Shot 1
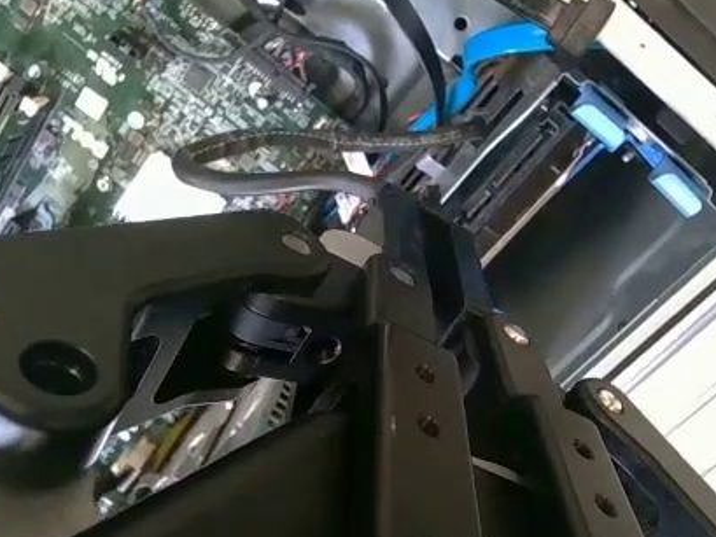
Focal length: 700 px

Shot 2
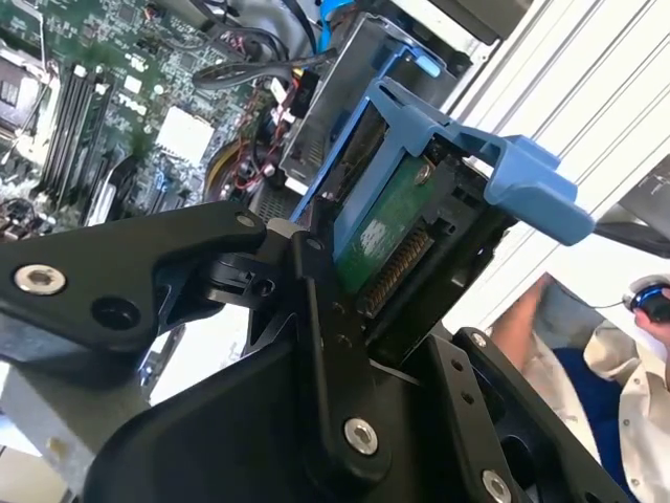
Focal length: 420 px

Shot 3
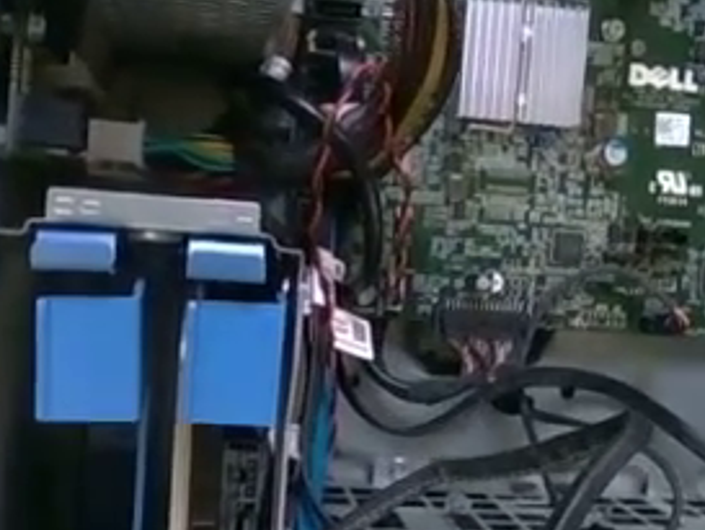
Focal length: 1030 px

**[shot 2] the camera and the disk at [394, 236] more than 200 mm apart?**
Nope.

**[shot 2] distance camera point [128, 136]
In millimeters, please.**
414

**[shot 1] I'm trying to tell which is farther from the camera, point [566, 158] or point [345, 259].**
point [566, 158]

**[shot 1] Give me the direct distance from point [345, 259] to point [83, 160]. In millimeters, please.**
291

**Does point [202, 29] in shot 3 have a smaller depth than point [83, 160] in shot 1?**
Yep.

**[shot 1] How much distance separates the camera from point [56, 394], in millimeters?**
72

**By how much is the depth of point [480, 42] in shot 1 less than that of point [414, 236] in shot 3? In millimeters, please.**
170

